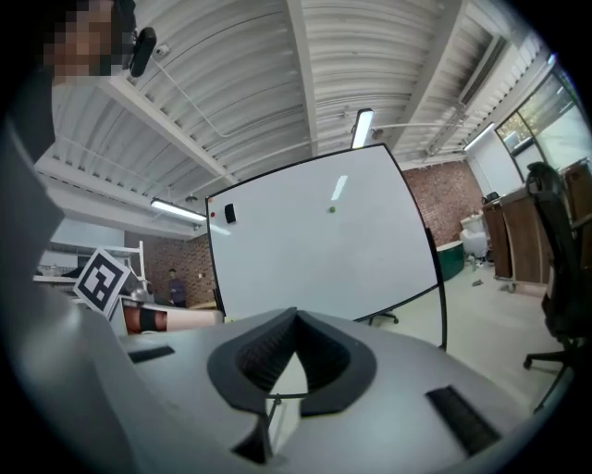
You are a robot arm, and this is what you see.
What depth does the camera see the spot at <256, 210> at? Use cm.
75.8 cm.
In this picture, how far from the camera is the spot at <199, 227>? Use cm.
363.3 cm.
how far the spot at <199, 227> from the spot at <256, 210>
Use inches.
152.3 in.
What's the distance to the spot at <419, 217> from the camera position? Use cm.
62.6 cm.
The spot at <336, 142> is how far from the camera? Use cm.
218.3 cm.
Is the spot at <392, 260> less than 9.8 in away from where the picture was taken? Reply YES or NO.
NO.
